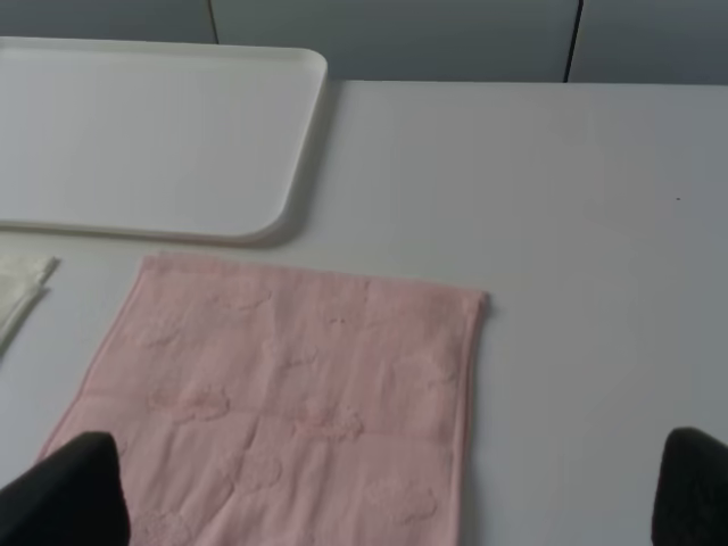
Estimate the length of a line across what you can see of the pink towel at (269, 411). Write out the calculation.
Actual span ≈ 23.5 cm
Edges: (80, 390), (465, 433)
Span in the image = √((465 - 80)² + (433 - 390)²) = 387 px
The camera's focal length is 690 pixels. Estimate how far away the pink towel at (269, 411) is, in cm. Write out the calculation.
Distance from the camera = focal length × actual span / span in the image = 690 × 23.5 / 387 = 41.9 cm
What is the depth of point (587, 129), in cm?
58.1
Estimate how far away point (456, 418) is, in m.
0.408
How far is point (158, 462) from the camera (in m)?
0.394
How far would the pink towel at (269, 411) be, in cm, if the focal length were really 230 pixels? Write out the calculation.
Distance from the camera = focal length × actual span / span in the image = 230 × 23.5 / 387 = 14.0 cm
